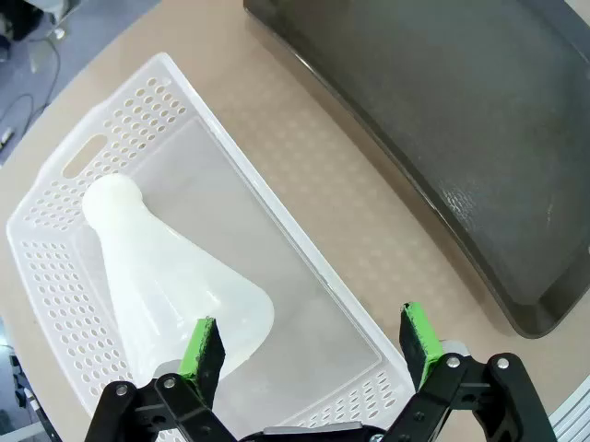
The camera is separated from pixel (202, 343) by 11.5 cm.
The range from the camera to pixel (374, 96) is 24.7 cm.
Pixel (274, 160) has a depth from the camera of 25.7 cm.
